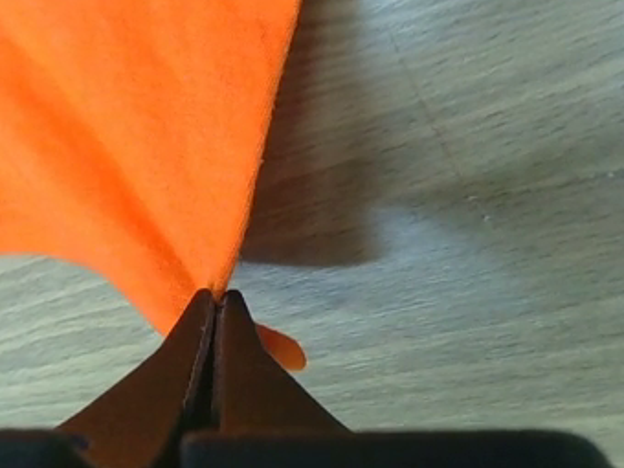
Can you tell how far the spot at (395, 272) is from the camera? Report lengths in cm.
17.6cm
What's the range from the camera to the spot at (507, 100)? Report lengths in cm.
14.8cm
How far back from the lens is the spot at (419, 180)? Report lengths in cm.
16.3cm
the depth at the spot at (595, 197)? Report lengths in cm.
15.1cm
